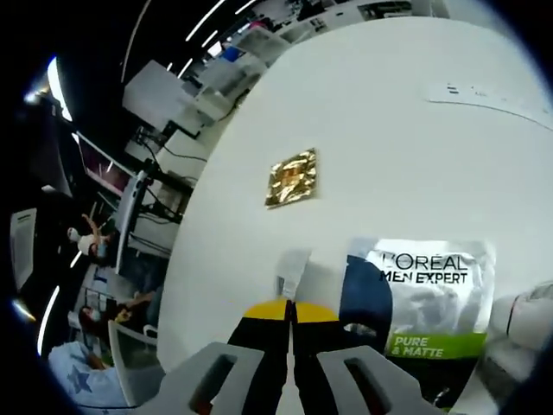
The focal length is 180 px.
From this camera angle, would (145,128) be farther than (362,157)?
Yes

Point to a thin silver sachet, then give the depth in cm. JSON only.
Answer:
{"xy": [289, 273], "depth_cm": 15.6}

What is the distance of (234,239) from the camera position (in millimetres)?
225

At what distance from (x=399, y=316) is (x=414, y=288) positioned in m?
0.02

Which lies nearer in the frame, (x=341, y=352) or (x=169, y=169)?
(x=341, y=352)

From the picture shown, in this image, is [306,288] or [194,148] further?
[194,148]

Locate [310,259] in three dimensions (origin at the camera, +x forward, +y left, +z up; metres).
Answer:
(0.153, -0.019, -0.037)

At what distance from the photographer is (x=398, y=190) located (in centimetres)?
12.8

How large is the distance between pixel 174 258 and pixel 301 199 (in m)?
0.31

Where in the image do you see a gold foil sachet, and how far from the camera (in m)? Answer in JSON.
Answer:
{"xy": [292, 178], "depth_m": 0.201}

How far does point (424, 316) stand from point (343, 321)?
59mm

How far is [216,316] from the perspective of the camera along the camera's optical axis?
0.20m

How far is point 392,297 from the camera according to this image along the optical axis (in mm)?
98

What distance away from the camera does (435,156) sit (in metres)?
0.11

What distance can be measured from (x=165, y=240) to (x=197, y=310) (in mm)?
1529

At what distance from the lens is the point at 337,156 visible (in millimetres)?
178

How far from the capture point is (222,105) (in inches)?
97.42

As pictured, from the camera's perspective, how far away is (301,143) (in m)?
0.22

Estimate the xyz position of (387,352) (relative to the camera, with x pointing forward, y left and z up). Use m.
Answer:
(0.084, -0.066, -0.090)
